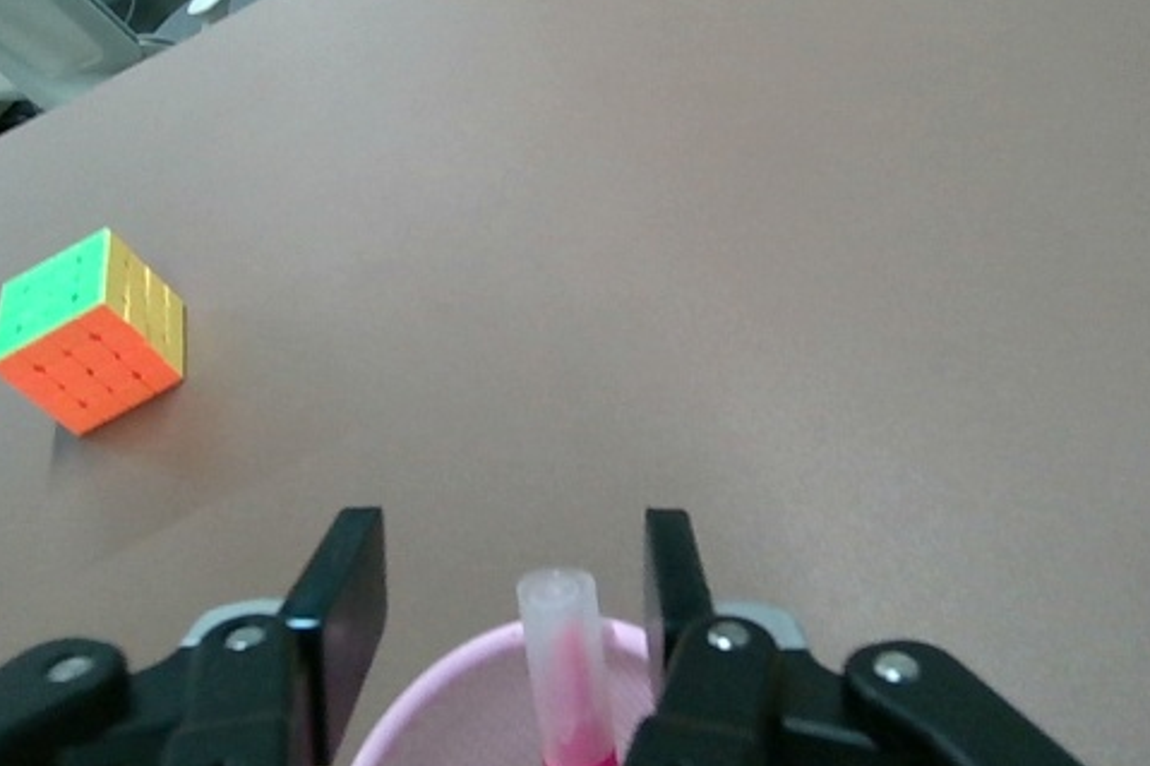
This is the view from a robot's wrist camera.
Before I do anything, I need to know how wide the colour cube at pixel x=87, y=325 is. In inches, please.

3.3 inches

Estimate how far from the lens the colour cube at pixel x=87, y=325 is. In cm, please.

40.9 centimeters

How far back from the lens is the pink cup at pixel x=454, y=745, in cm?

20.1 centimeters

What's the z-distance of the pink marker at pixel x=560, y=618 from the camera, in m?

0.172 meters

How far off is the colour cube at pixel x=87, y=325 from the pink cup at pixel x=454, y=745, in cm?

28.9 centimeters

